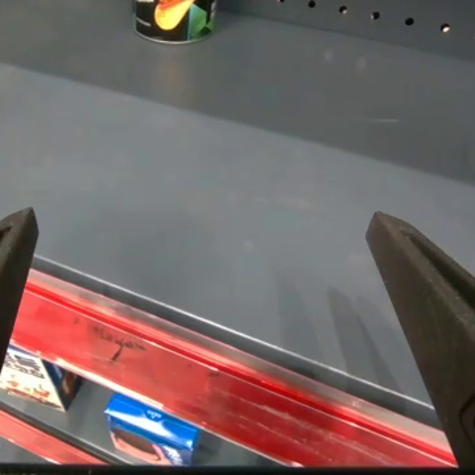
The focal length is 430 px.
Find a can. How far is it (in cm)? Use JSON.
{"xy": [174, 21], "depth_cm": 35.4}
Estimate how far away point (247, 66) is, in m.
0.341
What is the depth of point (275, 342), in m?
0.187
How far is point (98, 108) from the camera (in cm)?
29.8
